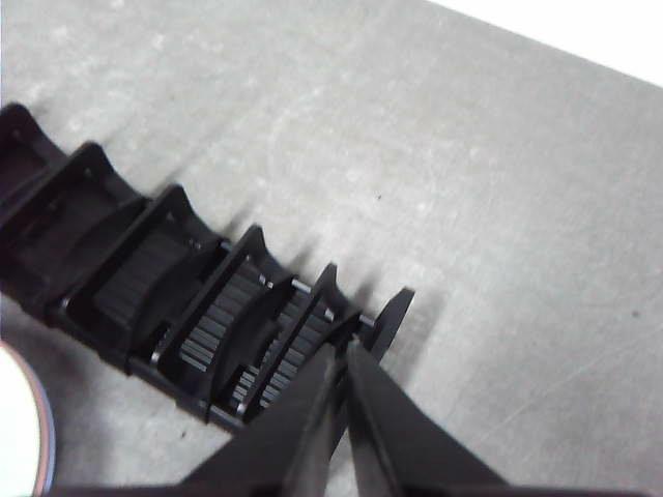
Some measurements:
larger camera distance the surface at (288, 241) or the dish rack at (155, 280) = The surface at (288, 241)
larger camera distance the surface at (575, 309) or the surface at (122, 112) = The surface at (122, 112)
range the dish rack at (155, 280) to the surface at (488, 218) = 11 inches
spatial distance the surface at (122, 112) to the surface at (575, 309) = 17 inches
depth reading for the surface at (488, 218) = 16 inches
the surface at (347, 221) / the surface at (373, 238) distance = 1 inch
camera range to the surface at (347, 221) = 16 inches
